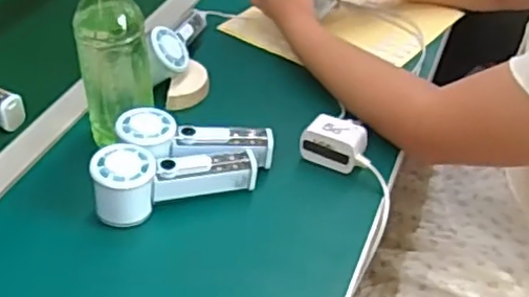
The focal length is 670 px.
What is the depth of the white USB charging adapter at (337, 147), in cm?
70.3
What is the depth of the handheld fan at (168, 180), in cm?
64.2
